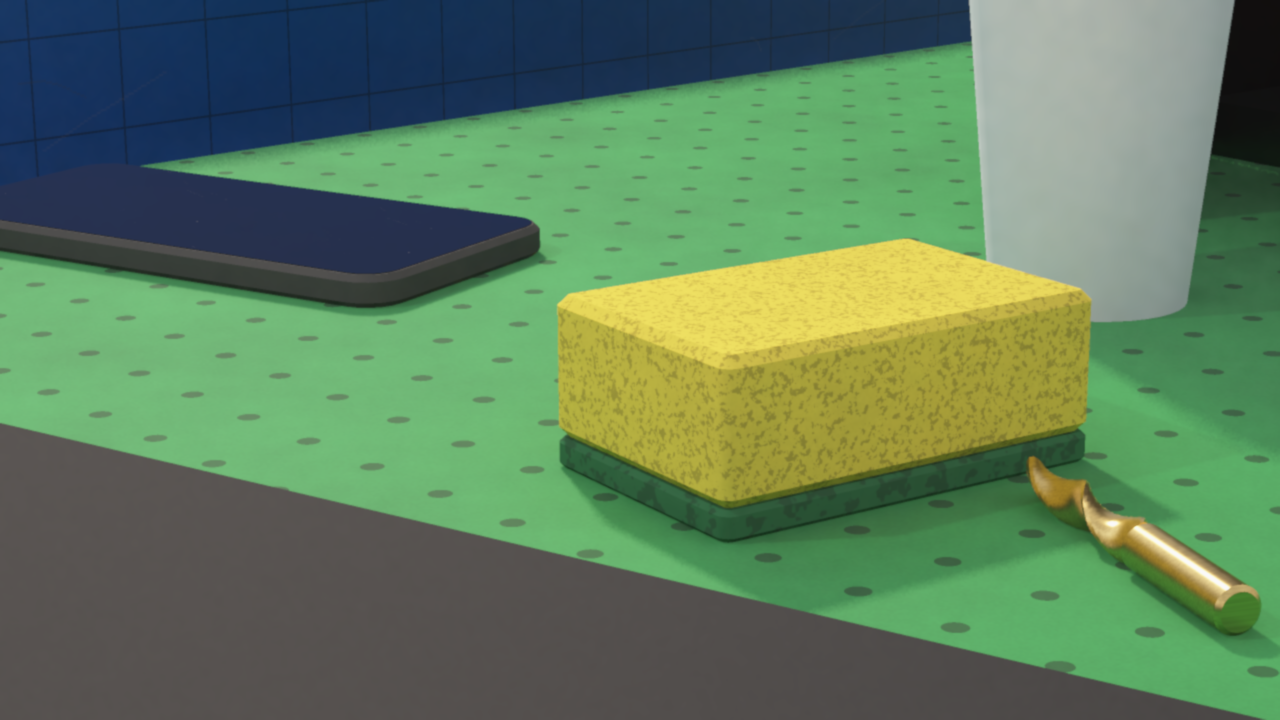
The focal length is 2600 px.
The front-to-back separation from the sponge @ 820,384 back to the phone @ 257,234 is 19.5 cm.
From where the picture was taken, the surface at 647,663 is about 36.7 cm away.
The surface at 988,343 has a depth from the camera of 47.4 cm.
From the viewpoint of this photo, the surface at 804,505 is 45.8 cm away.
In the real scene, the phone @ 257,234 and the sponge @ 820,384 are separated by 23.5 cm, point to point.
